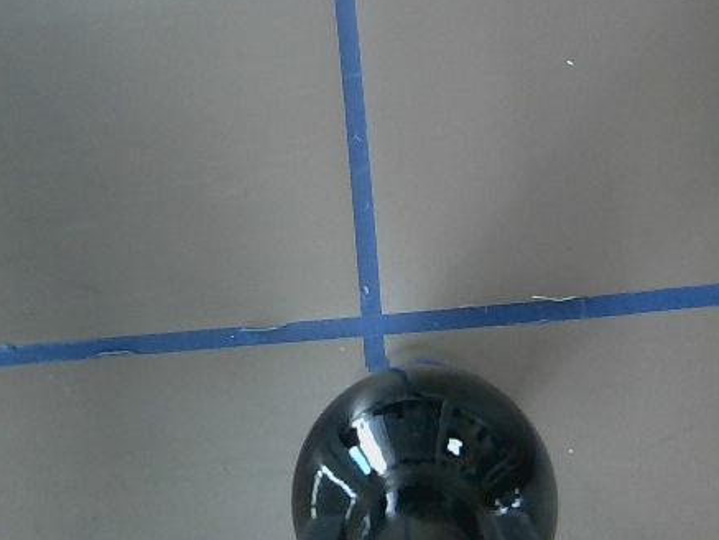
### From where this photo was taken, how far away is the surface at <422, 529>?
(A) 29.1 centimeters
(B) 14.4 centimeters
(B)

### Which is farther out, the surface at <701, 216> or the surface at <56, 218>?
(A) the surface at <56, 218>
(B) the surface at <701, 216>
(A)

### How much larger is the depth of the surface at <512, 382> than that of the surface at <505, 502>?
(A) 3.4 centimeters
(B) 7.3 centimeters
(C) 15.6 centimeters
(C)

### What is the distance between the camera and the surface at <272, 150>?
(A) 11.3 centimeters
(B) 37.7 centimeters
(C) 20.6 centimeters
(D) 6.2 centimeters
(B)

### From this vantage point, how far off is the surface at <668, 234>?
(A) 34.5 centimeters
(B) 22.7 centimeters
(A)

